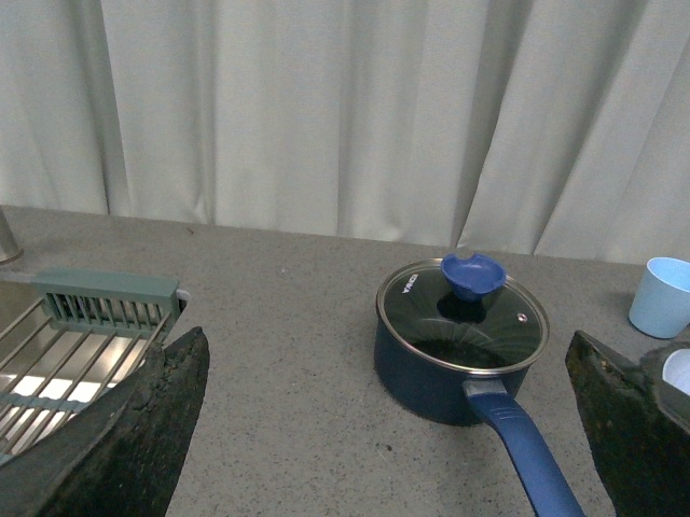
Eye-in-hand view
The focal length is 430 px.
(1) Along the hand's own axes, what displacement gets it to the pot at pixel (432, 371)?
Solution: Move the gripper 6.8 centimeters right, 20.2 centimeters down and 20.2 centimeters forward.
